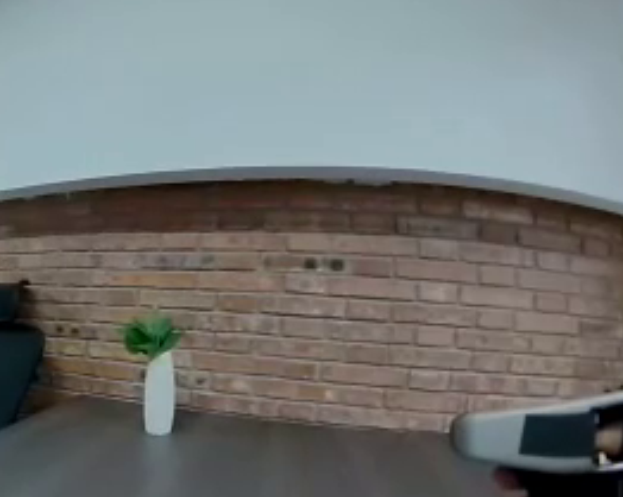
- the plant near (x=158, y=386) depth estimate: 72.7 cm
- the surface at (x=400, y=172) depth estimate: 97.1 cm
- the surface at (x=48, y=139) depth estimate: 90.3 cm
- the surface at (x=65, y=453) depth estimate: 51.3 cm
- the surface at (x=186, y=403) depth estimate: 94.0 cm
